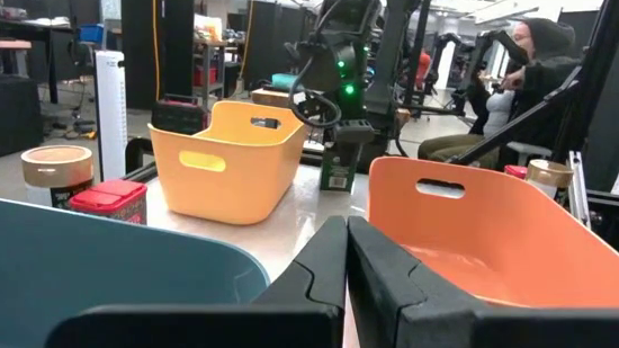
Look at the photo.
In this picture, how far from the camera is the spot at pixel (529, 253)? (Unit: centimeters)
37.8 centimeters
Give me the range from the camera to the spot at pixel (368, 330). (Unit: centimeters)
8.0 centimeters
What's the range from the camera to the spot at pixel (209, 257)? (Unit: centimeters)
22.7 centimeters
Is distance camera to the spot at pixel (608, 321) smaller than 2 centimeters? True or false?
false
Roughly how far is the spot at pixel (368, 330) from the spot at pixel (134, 96) in the actual scene? (Unit: centimeters)
489.2 centimeters
Report the depth value at the spot at pixel (63, 139). (Unit: centimeters)
350.2 centimeters
How much distance separates the camera from the spot at pixel (134, 96)? (Unit: centimeters)
438.4 centimeters
